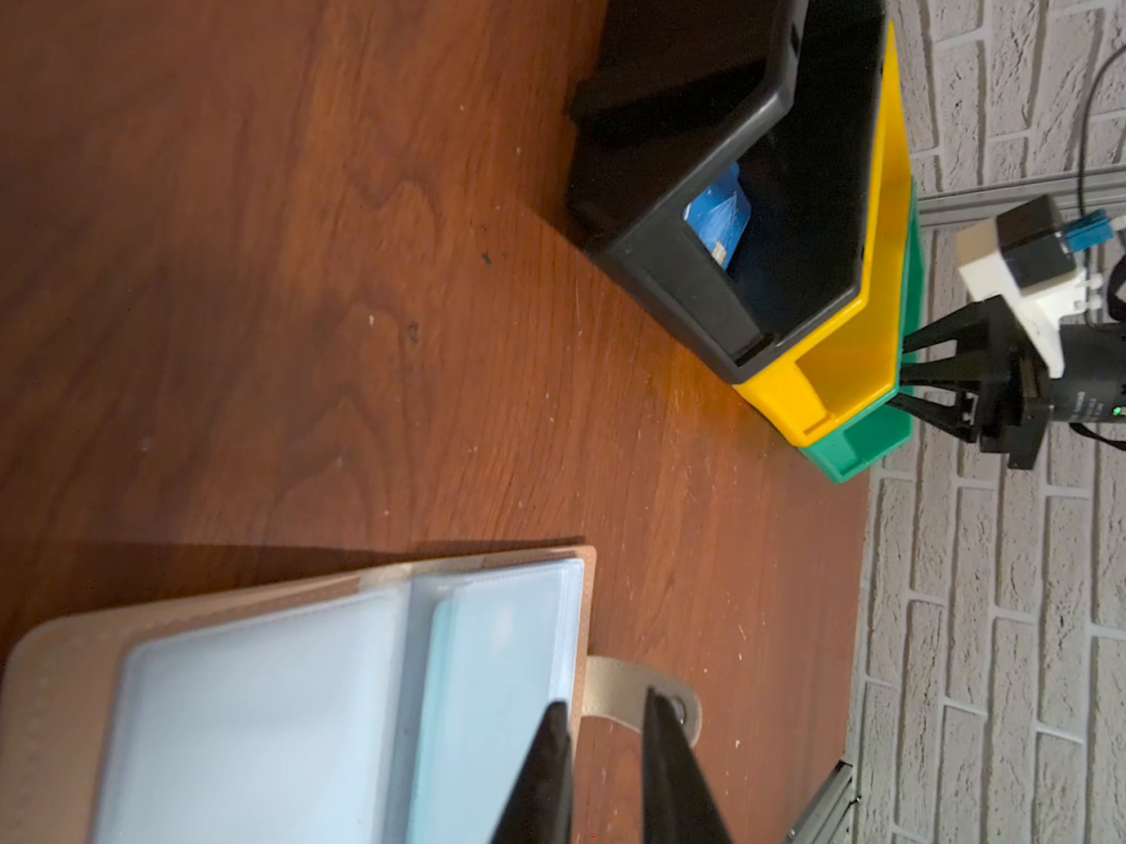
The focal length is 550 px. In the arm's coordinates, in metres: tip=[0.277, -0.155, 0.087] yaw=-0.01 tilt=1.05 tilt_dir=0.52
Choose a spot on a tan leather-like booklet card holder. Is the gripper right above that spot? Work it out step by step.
Tan leather-like booklet card holder: at (265, 705)
Spot straight below the gripper: (367, 615)
Gap right in the image ≈ -0.023 m
Gap up in the image ≈ -0.011 m
Image right, in the arm's axes = (cos(yaw), sin(yaw)) = (cos(-0.01), sin(-0.01)) = (1.000, -0.010)
Image up, in the arm's axes = (-sin(yaw), cos(yaw)) = (0.010, 1.000)
Move = gap right × image right + gap up × image up = -0.023 × (1.000, -0.010) + (-0.011) × (0.010, 1.000) = (-0.023, -0.011) m
New position = tip + move = (0.277, -0.155) + (-0.023, -0.011) = (0.254, -0.166) m
Length of the move = √((-0.023)² + (-0.011)²) = 0.025 m
Lined up (within 0.02 m)? 0.025 ≥ 0.02, so no
